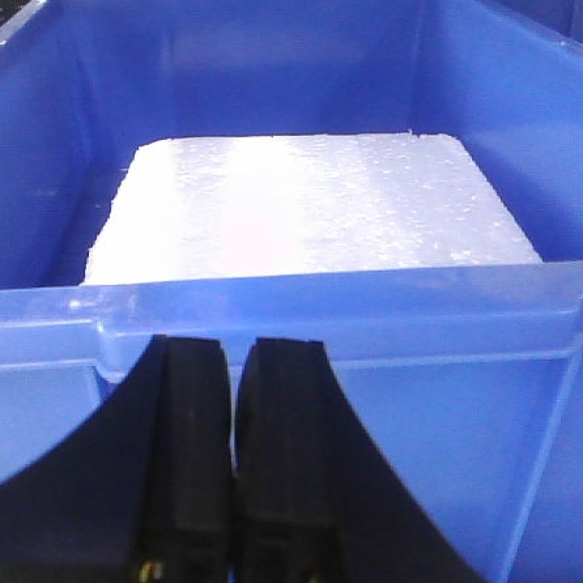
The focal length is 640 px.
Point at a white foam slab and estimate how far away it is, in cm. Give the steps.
Location: (310, 203)
Edge pixels: (110, 213), (496, 194)
Span in pixels = sqrt((496 - 110)**2 + (213 - 194)**2) = 386 px
Physical span ~ 23.7 cm
Depth = focal length * physical span / span in pixels = 640 * 23.7 / 386 = 39.3 cm
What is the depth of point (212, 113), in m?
0.61
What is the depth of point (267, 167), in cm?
45.1
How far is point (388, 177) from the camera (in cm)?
42.7
